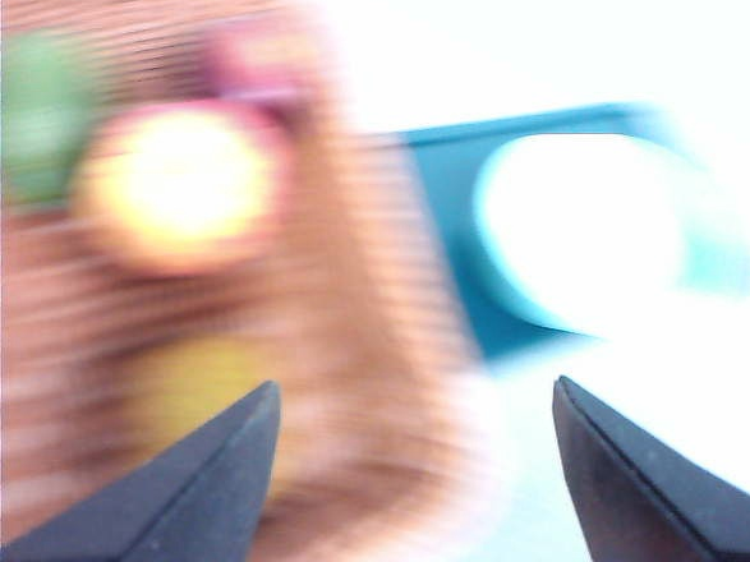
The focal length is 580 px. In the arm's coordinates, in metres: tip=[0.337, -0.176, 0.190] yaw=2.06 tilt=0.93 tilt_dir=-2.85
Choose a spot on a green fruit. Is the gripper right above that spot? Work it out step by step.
Green fruit: pixel (49, 90)
Spot straight below the gripper: (332, 504)
Gap right in the image ~ -0.135 m
Gap up in the image ~ 0.146 m
Image right, in the arm's axes = (cos(yaw), sin(yaw)) = (cos(2.06), sin(2.06)) = (-0.470, 0.883)
Image up, in the arm's axes = (-sin(yaw), cos(yaw)) = (-0.883, -0.470)
Move = gap right * image right + gap up * image up = -0.135 * (-0.470, 0.883) + 0.146 * (-0.883, -0.470) = (-0.065, -0.188) m
Goal = tip + move = (0.337, -0.176) + (-0.065, -0.188) = (0.272, -0.364) m
Distance to move = sqrt((-0.065)**2 + (-0.188)**2) = 0.199 m
Lined up (within 0.02 m)? 0.199 >= 0.02, so no
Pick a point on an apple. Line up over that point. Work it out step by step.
Apple: pixel (180, 184)
Spot straight below the gripper: (332, 504)
Gap right in the image ~ -0.076 m
Gap up in the image ~ 0.104 m
Image right, in the arm's axes = (cos(yaw), sin(yaw)) = (cos(2.06), sin(2.06)) = (-0.470, 0.883)
Image up, in the arm's axes = (-sin(yaw), cos(yaw)) = (-0.883, -0.470)
Move = gap right * image right + gap up * image up = -0.076 * (-0.470, 0.883) + 0.104 * (-0.883, -0.470) = (-0.056, -0.116) m
Goal = tip + move = (0.337, -0.176) + (-0.056, -0.116) = (0.281, -0.292) m
Distance to move = sqrt((-0.056)**2 + (-0.116)**2) = 0.129 m
Already lined up (within 0.02 m)? 0.129 >= 0.02, so no
